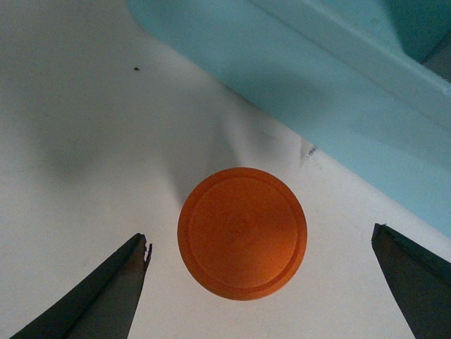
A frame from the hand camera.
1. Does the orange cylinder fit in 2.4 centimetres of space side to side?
no
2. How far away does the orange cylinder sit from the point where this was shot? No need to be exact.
roughly 10 centimetres
